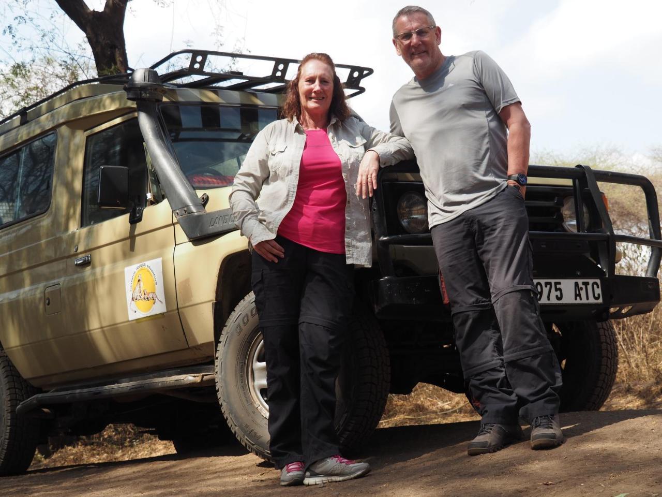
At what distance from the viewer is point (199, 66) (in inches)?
190

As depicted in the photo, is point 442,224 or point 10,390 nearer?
point 442,224

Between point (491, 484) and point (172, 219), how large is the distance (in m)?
2.24

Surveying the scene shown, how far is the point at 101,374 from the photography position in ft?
17.2

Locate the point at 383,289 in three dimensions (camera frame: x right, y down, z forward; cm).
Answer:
(22, 17, 371)

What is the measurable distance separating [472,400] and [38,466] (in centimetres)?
522

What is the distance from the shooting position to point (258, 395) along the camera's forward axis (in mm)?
4105

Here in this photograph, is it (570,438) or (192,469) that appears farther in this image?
(192,469)

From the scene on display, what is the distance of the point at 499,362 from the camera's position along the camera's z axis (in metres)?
3.68

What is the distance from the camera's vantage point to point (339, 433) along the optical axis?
12.6ft

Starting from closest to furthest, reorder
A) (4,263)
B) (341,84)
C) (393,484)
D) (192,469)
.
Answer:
1. (393,484)
2. (341,84)
3. (192,469)
4. (4,263)

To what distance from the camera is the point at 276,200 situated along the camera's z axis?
3.79m

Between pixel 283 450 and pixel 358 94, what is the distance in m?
2.63

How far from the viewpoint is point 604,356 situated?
16.2 ft

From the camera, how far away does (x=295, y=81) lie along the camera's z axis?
401 cm

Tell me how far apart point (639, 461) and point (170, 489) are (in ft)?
6.80

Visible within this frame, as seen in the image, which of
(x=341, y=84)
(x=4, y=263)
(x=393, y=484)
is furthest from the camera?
(x=4, y=263)

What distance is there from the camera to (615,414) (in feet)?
13.3

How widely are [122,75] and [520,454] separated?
323 cm

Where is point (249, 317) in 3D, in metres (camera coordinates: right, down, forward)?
(-0.38, 0.32, 4.08)

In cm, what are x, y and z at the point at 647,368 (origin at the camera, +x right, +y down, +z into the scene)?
(251, 95, 702)

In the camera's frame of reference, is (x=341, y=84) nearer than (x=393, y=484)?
No
